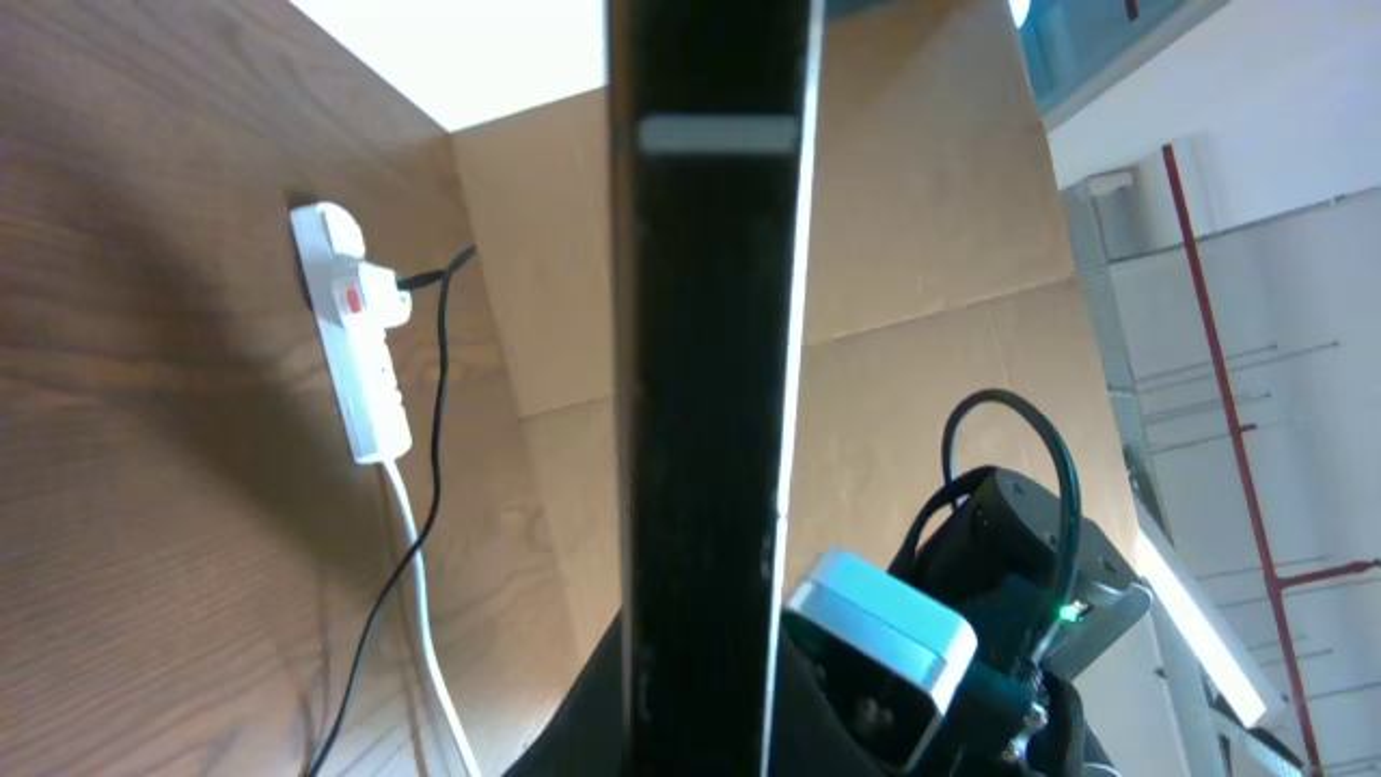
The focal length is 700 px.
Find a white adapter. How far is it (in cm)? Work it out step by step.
Pixel: (361, 305)
Endpoints: (335, 206), (402, 454)
Apparent size = √((402 − 335)² + (454 − 206)²) = 257 px
True size ≈ 20.6 cm
Depth = focal length × true size / apparent size = 700 × 20.6 / 257 = 56.1 cm
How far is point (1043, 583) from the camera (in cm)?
22.6
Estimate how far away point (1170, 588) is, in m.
2.580
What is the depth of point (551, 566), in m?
0.958
